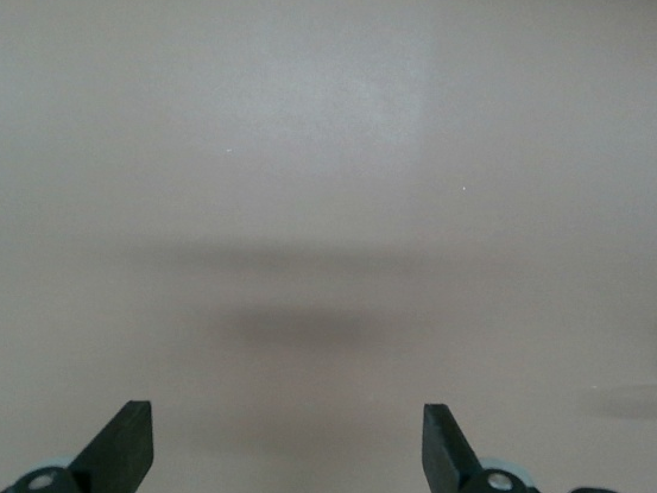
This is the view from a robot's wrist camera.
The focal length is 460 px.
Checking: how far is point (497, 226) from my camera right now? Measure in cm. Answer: 55.3 centimeters
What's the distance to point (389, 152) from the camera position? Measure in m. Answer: 0.532 meters
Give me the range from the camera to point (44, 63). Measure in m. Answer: 0.499 meters
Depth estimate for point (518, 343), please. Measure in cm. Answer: 58.3 centimeters
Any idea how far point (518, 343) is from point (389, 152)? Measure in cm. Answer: 29.0 centimeters
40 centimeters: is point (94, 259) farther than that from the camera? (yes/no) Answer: yes
